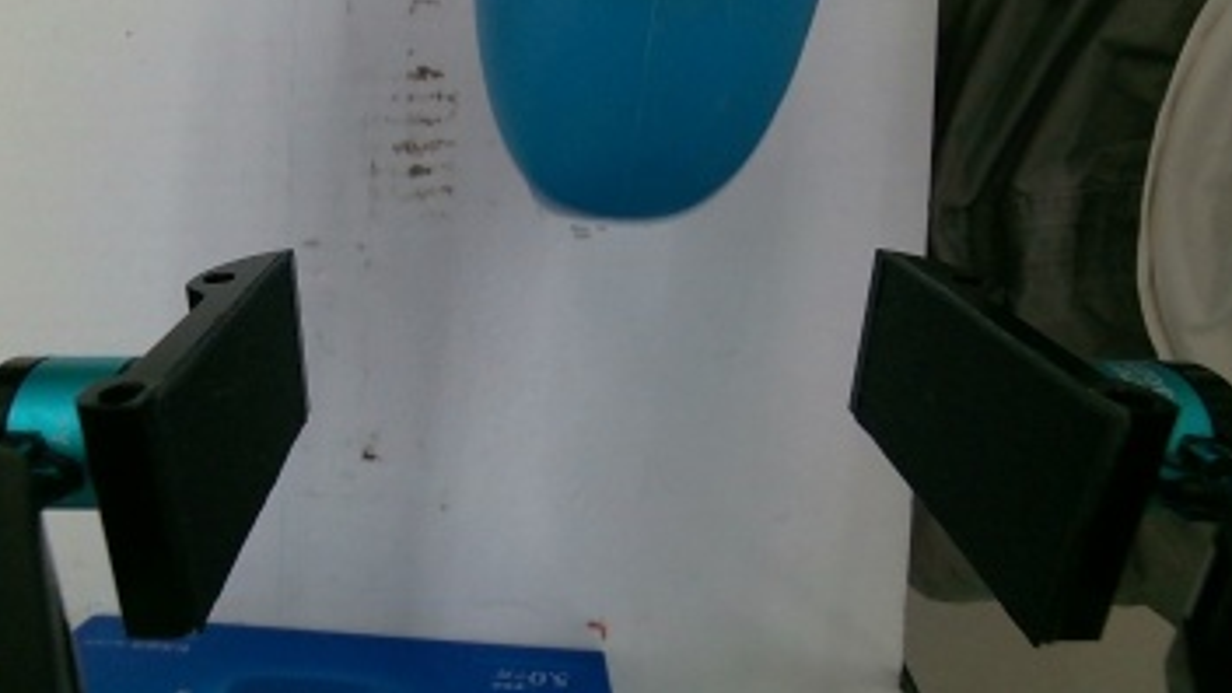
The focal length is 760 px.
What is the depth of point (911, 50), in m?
0.356
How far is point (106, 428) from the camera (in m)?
0.068
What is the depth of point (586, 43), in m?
0.105
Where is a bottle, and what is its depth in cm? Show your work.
Position in the image: (649, 33)
Edges: (477, 40), (803, 40)
Size in pixels = 803 − 477 = 326 px
True size ≈ 4.8 cm
Distance from the camera = focal length × true size ÷ size in pixels = 760 × 4.8 ÷ 326 = 11.2 cm
